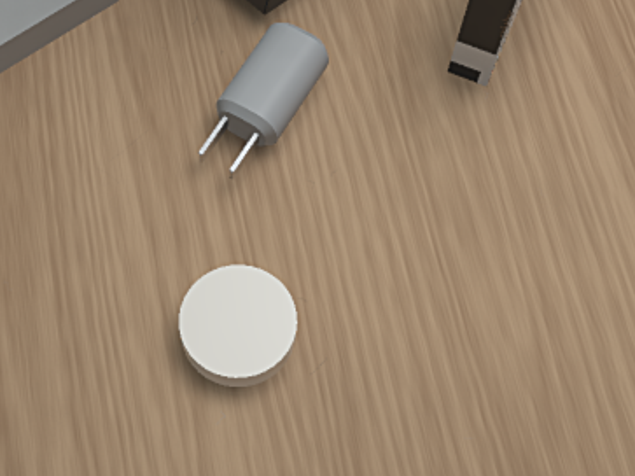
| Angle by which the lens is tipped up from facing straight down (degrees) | 23° |
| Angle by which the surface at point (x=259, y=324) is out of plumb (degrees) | 90° |
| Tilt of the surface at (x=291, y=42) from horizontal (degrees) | 0° |
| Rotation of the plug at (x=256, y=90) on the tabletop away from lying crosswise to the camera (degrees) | 60° |
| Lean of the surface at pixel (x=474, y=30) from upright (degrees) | 0° |
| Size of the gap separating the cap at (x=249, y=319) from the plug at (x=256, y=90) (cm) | 3.4cm |
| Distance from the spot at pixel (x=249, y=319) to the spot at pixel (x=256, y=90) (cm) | 8.1cm |
